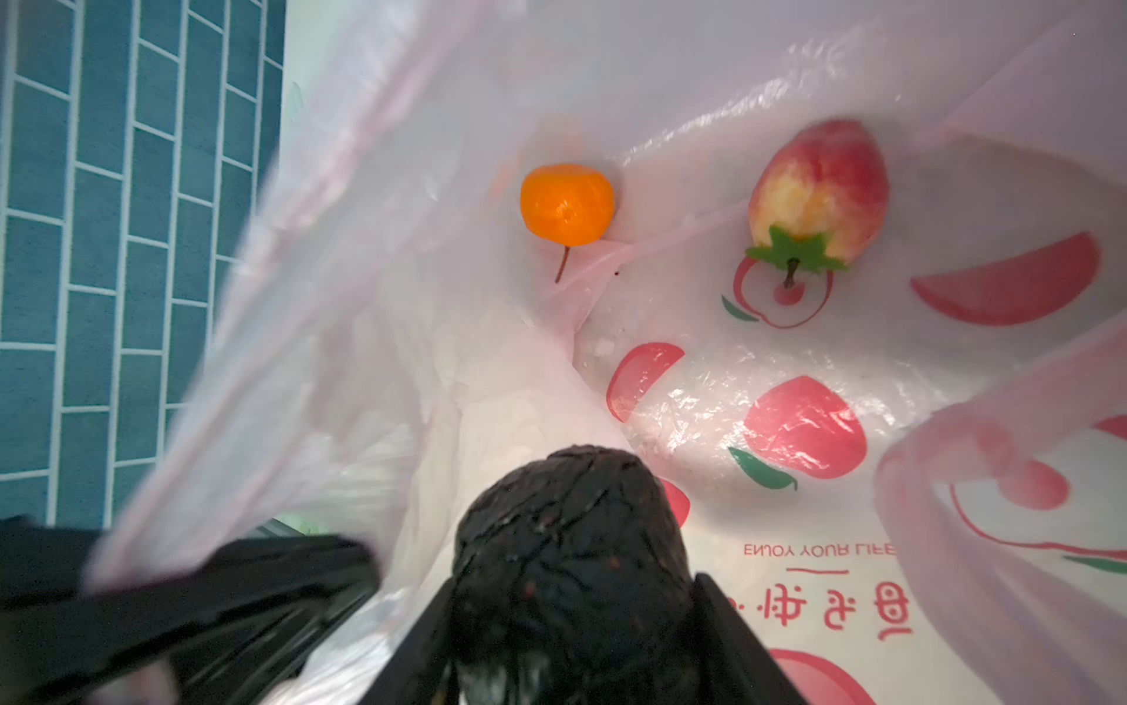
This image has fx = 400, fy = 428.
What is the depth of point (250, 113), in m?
0.554
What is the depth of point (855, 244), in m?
0.178
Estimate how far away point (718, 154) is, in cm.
24.8
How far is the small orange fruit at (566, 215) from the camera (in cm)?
25.1
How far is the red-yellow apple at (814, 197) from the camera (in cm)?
18.0
